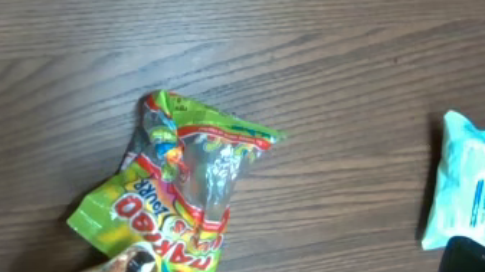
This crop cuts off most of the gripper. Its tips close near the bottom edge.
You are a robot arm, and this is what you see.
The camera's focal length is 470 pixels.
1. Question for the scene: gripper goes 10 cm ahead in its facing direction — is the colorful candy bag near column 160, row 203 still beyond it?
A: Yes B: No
A
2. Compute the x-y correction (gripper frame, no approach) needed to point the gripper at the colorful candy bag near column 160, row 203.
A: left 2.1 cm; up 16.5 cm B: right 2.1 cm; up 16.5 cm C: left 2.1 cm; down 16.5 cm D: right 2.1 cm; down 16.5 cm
C
